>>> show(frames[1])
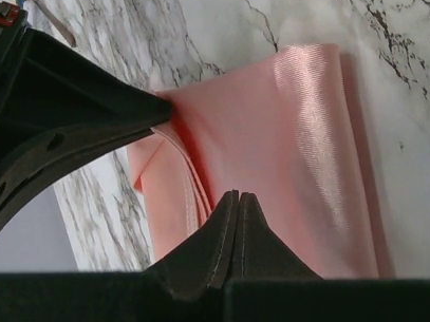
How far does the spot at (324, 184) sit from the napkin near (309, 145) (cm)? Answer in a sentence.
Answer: Measured in 3D, the distance from the napkin near (309, 145) to the spot at (324, 184) is 1.5 cm.
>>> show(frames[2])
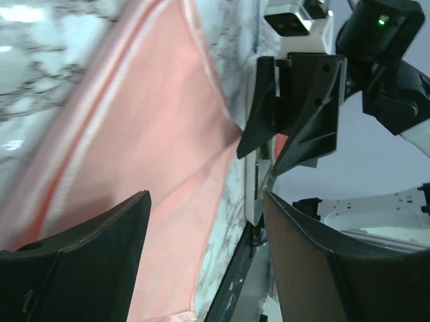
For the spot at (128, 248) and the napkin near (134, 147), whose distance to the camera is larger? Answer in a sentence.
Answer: Comparing how far the spot at (128, 248) and the napkin near (134, 147) are from the camera, the farther is the napkin near (134, 147).
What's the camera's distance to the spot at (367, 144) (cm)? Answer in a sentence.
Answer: From the look of it, the spot at (367, 144) is 77.1 cm from the camera.
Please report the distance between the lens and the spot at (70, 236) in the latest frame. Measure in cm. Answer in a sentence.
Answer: The distance between the lens and the spot at (70, 236) in the latest frame is 8.3 cm.
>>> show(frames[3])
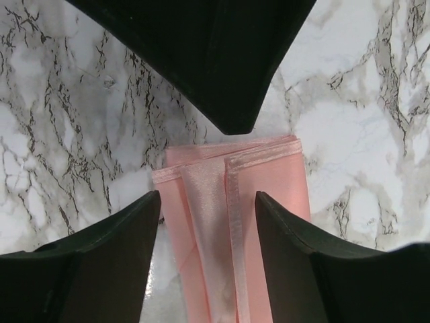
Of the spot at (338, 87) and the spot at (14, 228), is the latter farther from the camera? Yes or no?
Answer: No.
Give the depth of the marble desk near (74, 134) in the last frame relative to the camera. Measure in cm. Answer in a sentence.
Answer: The marble desk near (74, 134) in the last frame has a depth from the camera of 15.8 cm.
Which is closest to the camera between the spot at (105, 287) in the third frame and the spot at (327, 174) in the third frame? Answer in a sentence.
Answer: Comparing the spot at (105, 287) in the third frame and the spot at (327, 174) in the third frame, the smaller distance from the camera belongs to the spot at (105, 287) in the third frame.
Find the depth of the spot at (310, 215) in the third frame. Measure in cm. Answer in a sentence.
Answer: From the look of it, the spot at (310, 215) in the third frame is 19.0 cm from the camera.
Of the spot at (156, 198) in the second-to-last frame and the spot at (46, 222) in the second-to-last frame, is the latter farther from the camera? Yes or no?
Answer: No.
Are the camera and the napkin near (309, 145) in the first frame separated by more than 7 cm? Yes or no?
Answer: Yes.
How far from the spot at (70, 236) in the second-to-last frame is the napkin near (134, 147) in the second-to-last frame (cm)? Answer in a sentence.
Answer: The distance of the napkin near (134, 147) in the second-to-last frame from the spot at (70, 236) in the second-to-last frame is about 10.0 cm.
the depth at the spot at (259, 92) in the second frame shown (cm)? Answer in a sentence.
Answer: The distance between the lens and the spot at (259, 92) in the second frame shown is 31.2 cm.
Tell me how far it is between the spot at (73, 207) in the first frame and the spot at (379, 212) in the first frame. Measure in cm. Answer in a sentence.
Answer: A straight line from the spot at (73, 207) in the first frame to the spot at (379, 212) in the first frame would be 49.1 cm long.
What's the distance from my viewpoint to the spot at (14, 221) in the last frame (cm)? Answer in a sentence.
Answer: The spot at (14, 221) in the last frame is at a depth of 15.7 cm.
